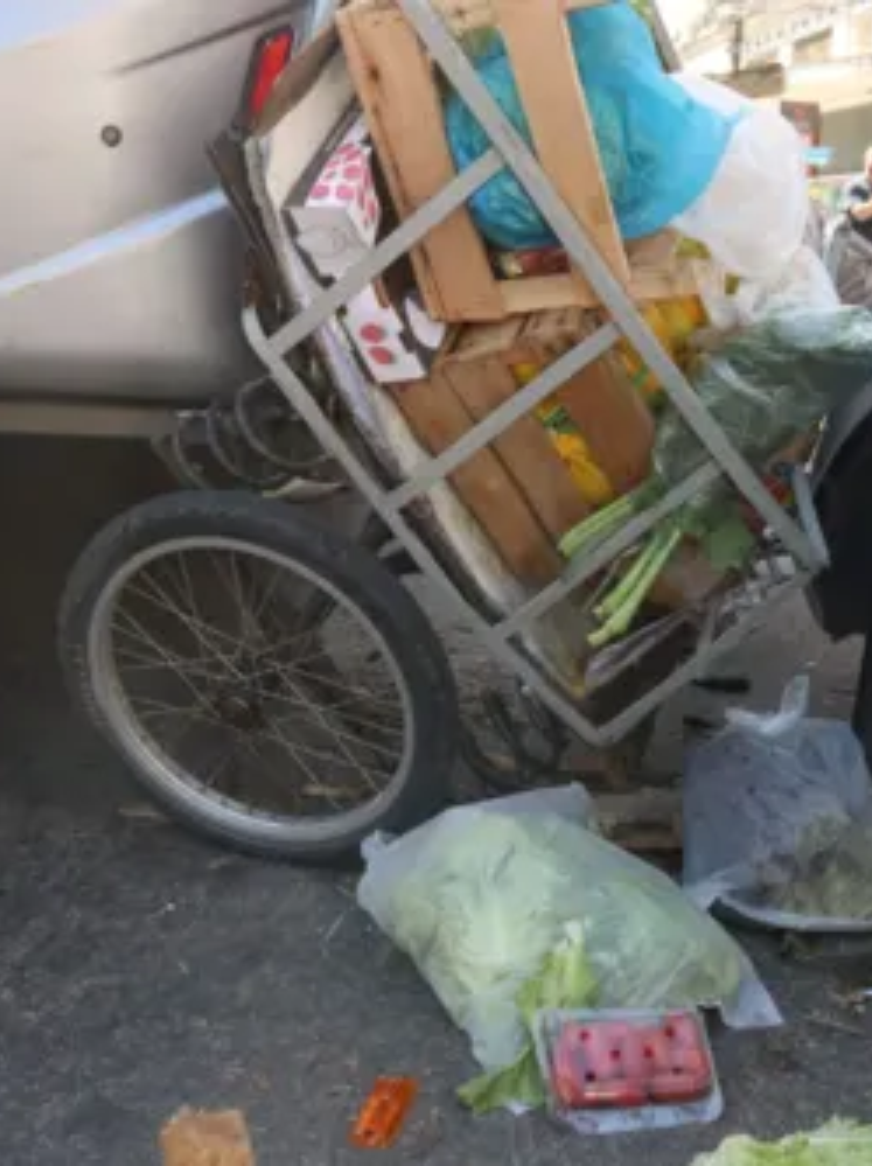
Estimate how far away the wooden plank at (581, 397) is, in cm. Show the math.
Endpoints: (527, 320), (646, 471)
Physical span ~ 35.1 cm
Span in the image = sqrt((646 - 527)**2 + (471 - 320)**2) = 192 px
Focal length ~ 1470 px
Depth = focal length * physical span / span in the image = 1470 * 35.1 / 192 = 268.7 cm
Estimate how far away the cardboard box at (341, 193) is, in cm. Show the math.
Endpoints: (361, 125), (326, 282)
Physical span ~ 27.2 cm
Span in the image = sqrt((361 - 326)**2 + (282 - 125)**2) = 161 px
Depth = focal length * physical span / span in the image = 1470 * 27.2 / 161 = 248.3 cm
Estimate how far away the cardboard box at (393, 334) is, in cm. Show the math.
Endpoints: (344, 331), (445, 331)
Physical span ~ 17.8 cm
Span in the image = 445 - 344 = 101 px
Depth = focal length * physical span / span in the image = 1470 * 17.8 / 101 = 259.1 cm
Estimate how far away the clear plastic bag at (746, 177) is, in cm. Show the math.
Endpoints: (742, 95), (742, 279)
Physical span ~ 32.8 cm
Span in the image = 279 - 95 = 184 px
Depth = focal length * physical span / span in the image = 1470 * 32.8 / 184 = 262.0 cm
